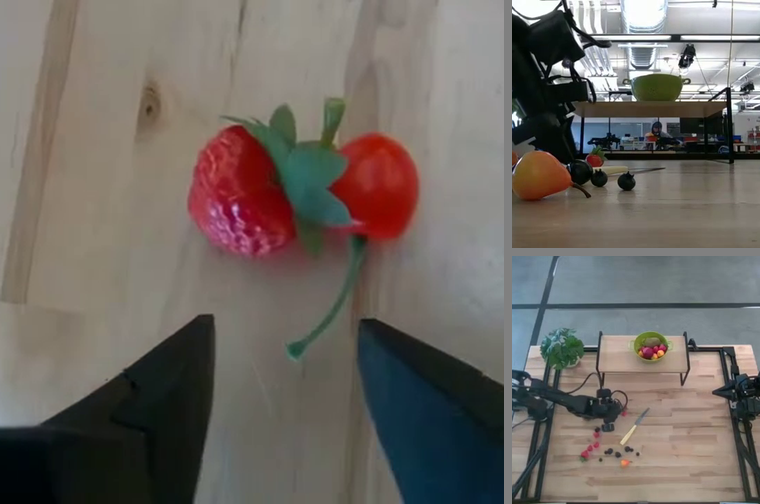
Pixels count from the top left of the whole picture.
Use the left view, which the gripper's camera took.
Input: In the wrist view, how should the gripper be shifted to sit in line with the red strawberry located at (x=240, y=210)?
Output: 12mm to the left / 30mm up.
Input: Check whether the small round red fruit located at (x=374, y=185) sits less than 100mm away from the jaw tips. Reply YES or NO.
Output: YES.
